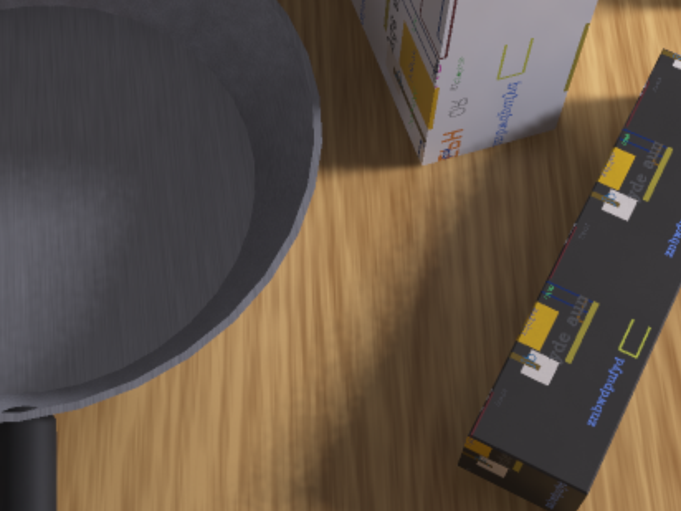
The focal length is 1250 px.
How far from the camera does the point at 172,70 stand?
54.3 cm

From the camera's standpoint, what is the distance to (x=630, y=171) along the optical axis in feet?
1.61

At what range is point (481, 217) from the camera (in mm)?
517

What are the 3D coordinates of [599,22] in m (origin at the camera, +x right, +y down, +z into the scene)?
(0.116, -0.105, 0.567)

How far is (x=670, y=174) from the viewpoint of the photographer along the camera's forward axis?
490 mm

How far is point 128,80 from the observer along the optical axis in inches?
21.24

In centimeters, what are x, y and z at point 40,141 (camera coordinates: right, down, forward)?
(-12.6, -4.8, 52.4)

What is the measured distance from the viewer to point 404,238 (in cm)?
51.2

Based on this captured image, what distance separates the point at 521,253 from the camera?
510 millimetres

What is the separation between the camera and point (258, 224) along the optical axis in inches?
19.63

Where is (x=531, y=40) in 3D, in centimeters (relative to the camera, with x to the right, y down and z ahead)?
(7.2, -8.1, 47.2)

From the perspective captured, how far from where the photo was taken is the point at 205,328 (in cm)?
45.2
